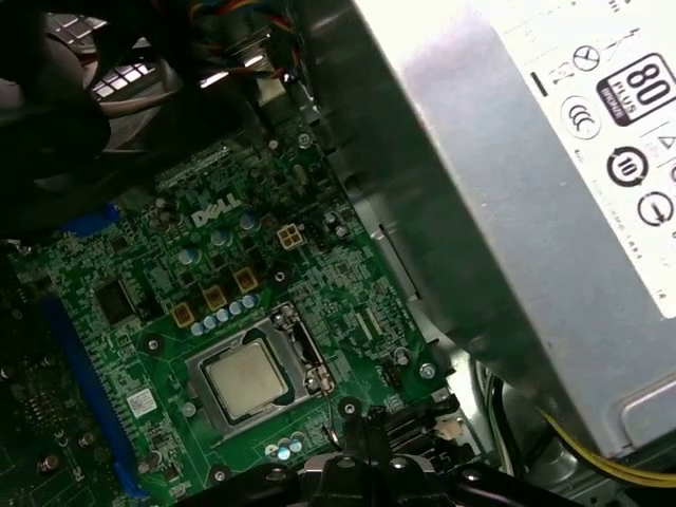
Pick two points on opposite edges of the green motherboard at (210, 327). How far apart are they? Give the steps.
Physical size ≈ 15.9 cm
Endpoints: (102, 384), (373, 243)
Size in pixels = sqrt((373 - 102)^2 + (384 - 243)^2) = 305 px
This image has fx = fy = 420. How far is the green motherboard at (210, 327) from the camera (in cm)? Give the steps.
Distance = focal length * physical size / size in pixels = 420 * 15.9 / 305 = 21.9 cm
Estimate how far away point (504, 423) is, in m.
0.204
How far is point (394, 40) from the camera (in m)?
0.072
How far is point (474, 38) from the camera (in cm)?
7.1
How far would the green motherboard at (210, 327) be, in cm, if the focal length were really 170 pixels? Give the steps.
Distance = focal length * physical size / size in pixels = 170 * 15.9 / 305 = 8.9 cm
